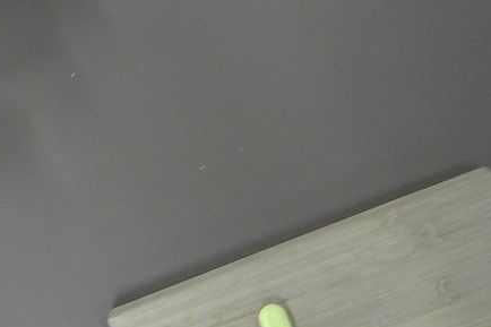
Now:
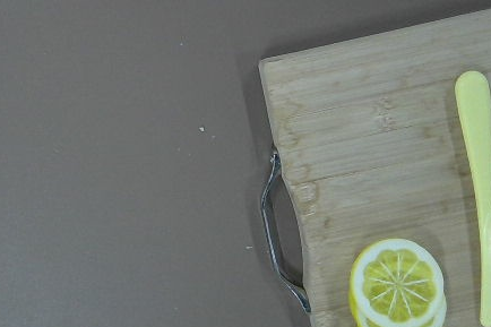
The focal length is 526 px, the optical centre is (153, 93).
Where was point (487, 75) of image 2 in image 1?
[285, 304]
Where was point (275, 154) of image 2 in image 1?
out of view
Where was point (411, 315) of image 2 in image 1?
out of view
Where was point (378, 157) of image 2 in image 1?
out of view
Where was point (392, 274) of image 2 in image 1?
out of view
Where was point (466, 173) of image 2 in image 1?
out of view
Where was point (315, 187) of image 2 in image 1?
out of view
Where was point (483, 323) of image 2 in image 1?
out of view
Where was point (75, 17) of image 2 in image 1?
out of view
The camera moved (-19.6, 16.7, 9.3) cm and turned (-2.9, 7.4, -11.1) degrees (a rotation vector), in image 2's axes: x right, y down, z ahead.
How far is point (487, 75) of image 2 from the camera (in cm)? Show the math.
In image 1: (285, 304)
Lens distortion: small
Corrected for the turn = (285, 304) rotated by (2.9, -7.4, 11.1) degrees = (175, 284)
Shift in x = 175 - 487 = -312 px
Pixels from centre = 175 - 153 = 22 px
Depth = (focal length · move right - pixels from centre · move ahead) / shift = (526 · (-19.6) - 22 · 9.3) / (-312) = (-10309.6 - 204.6) / (-312) = -10514.2 / (-312) = 33.7 cm
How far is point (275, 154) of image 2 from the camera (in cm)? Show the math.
In image 1: out of view, so can't triangulate
Depth by eye ≈ 34.9 cm
